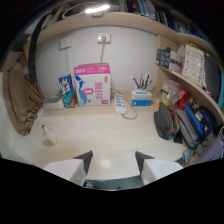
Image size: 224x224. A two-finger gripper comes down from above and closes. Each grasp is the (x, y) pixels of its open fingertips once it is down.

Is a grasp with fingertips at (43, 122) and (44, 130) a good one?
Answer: No

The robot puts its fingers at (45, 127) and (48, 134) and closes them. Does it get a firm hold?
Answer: Yes

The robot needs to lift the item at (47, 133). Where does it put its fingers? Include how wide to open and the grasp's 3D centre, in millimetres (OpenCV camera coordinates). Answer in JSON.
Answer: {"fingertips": [[42, 135], [51, 127]], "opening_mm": 60, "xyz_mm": [-293, 85, 305]}

